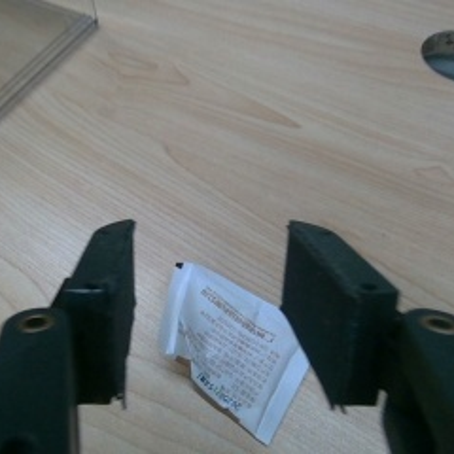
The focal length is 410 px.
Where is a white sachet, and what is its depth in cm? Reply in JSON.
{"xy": [227, 331], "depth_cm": 16.7}
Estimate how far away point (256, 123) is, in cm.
23.2
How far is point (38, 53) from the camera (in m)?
0.267
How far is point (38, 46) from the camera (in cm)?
27.6
